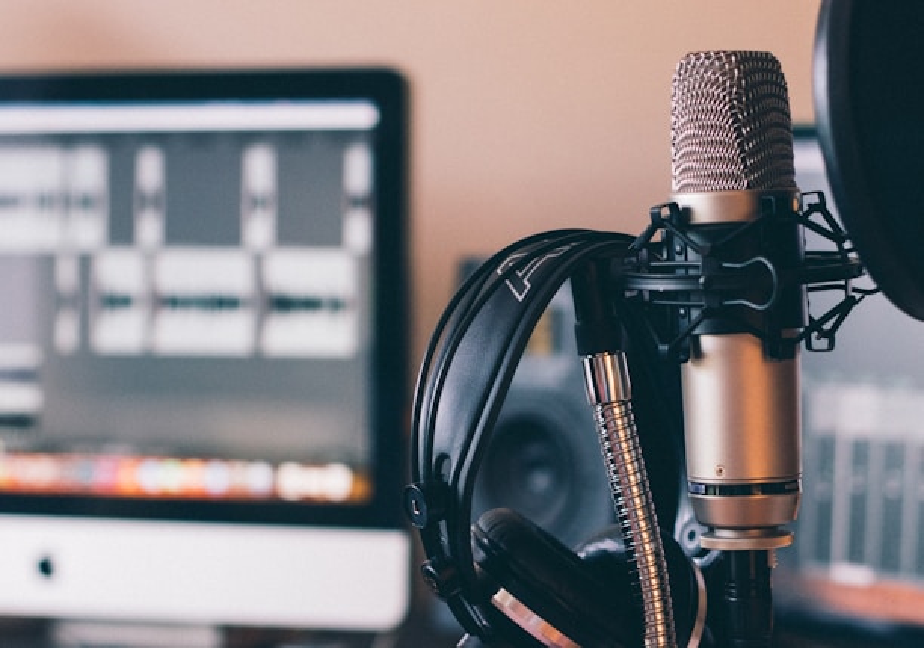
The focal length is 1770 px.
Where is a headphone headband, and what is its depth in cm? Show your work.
Position in the image: (480, 393)
Edges: (426, 577), (535, 236)
Size in the image = sqrt((535 - 426)^2 + (577 - 236)^2) = 358 px
Actual size ≈ 13.8 cm
Depth = focal length * actual size / size in the image = 1770 * 13.8 / 358 = 68.2 cm
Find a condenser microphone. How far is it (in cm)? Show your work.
Position in the image: (739, 296)
Edges: (729, 52), (748, 546)
Size in the image = sqrt((748 - 729)^2 + (546 - 52)^2) = 494 px
Actual size ≈ 19.2 cm
Depth = focal length * actual size / size in the image = 1770 * 19.2 / 494 = 68.8 cm
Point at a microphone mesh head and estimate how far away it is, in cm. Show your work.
Position in the image: (731, 124)
Edges: (723, 52), (736, 189)
Size in the image = sqrt((736 - 723)^2 + (189 - 52)^2) = 138 px
Actual size ≈ 5.5 cm
Depth = focal length * actual size / size in the image = 1770 * 5.5 / 138 = 70.5 cm
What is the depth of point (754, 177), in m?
0.692
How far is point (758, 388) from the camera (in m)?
0.683
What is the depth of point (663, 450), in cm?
77.2
